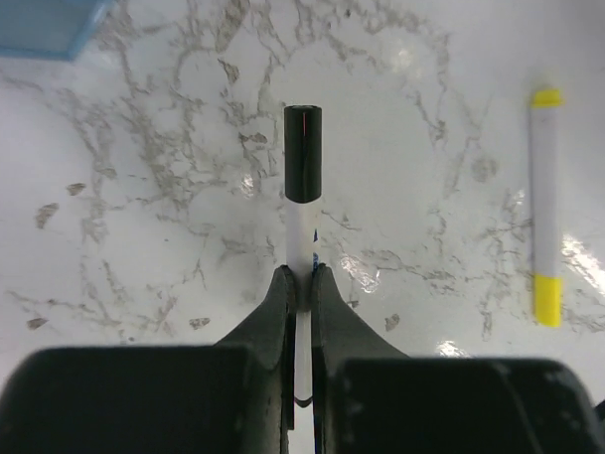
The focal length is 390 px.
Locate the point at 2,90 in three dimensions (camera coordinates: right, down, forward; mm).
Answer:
(-132, -60, 172)

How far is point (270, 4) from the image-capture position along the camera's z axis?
0.163 metres

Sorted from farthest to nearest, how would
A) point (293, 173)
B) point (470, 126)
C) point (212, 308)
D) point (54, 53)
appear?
point (212, 308)
point (470, 126)
point (54, 53)
point (293, 173)

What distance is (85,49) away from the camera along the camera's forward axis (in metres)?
0.167

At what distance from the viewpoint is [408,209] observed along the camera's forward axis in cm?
19.2

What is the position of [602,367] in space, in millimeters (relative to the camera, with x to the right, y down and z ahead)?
(178, 83, 225)

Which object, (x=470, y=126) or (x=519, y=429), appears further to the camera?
(x=470, y=126)

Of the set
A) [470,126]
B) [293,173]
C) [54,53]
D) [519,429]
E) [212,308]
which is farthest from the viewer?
[212,308]

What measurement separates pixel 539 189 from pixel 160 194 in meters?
0.184

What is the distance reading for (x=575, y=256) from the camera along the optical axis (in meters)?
0.203

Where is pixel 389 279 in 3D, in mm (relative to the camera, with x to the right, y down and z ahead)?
(46, 28, 204)

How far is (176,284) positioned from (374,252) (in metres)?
0.103

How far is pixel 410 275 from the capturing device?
203 millimetres

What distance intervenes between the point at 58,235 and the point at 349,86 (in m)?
0.158

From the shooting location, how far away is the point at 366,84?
0.571 feet

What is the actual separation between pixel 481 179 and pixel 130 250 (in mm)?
177

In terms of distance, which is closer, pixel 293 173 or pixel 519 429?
pixel 519 429

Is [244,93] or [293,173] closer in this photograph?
[293,173]

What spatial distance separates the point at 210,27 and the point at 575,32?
16.1 cm

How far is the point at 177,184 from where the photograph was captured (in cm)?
18.6

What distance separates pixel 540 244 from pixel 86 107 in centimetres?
22.8

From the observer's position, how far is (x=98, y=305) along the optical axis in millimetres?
205

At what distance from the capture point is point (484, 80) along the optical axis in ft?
0.573
